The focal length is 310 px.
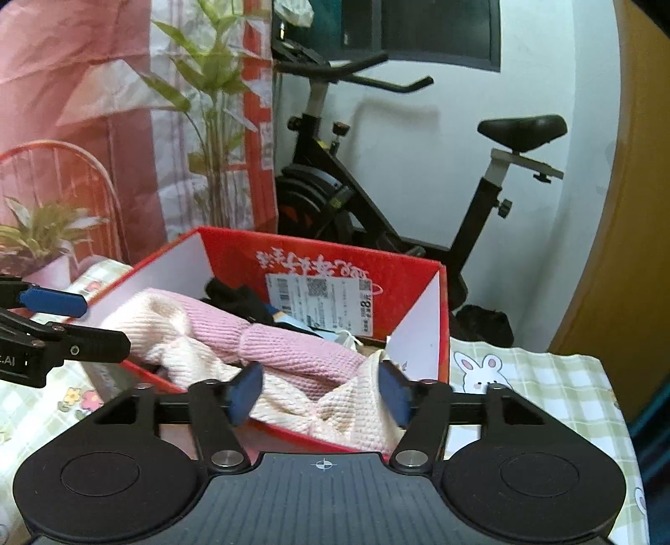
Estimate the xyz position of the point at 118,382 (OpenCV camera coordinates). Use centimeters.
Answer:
(-15.6, 6.9, 19.8)

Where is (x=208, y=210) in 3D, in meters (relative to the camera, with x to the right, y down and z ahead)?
(-0.305, -0.223, 0.786)

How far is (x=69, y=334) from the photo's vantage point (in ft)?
0.382

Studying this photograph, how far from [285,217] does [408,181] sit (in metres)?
0.479

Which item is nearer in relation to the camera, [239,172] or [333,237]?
[239,172]

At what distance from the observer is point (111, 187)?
0.533 m

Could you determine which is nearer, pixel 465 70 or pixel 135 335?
pixel 135 335

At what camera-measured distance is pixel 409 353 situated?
0.867ft

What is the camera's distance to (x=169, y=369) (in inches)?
7.84

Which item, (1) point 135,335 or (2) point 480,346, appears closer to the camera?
(1) point 135,335

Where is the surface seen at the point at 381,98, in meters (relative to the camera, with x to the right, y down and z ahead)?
(0.226, -0.727, 0.992)

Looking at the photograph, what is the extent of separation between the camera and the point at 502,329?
1032mm

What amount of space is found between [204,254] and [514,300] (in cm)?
111.8

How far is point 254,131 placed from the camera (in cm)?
80.6

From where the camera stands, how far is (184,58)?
1.741ft

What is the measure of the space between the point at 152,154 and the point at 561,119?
947 mm

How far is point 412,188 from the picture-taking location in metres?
1.088

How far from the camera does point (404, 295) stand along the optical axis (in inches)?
13.18

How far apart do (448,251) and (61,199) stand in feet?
3.215

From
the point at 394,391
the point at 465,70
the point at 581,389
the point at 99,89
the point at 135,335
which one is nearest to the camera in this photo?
the point at 394,391

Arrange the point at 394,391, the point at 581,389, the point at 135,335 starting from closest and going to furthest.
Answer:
the point at 394,391 < the point at 135,335 < the point at 581,389

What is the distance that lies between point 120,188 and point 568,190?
4.014ft

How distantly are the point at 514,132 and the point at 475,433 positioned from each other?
0.668 m
